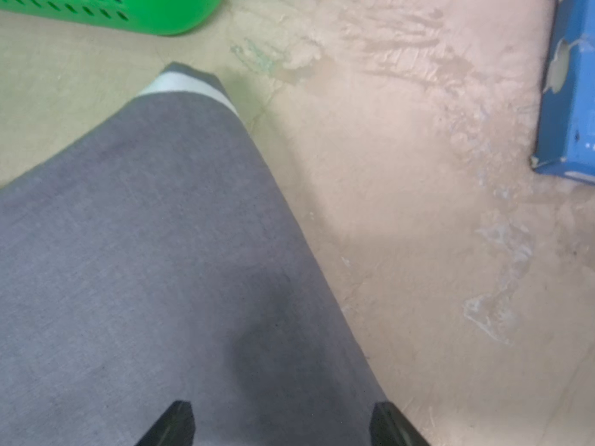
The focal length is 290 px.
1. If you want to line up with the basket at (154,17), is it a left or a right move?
Measured against the claw, the basket lies left.
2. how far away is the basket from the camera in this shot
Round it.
The distance between the lens and the basket is 13 cm.
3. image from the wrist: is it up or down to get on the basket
For the fingers to point right at the basket, the wrist-cam view says move up.
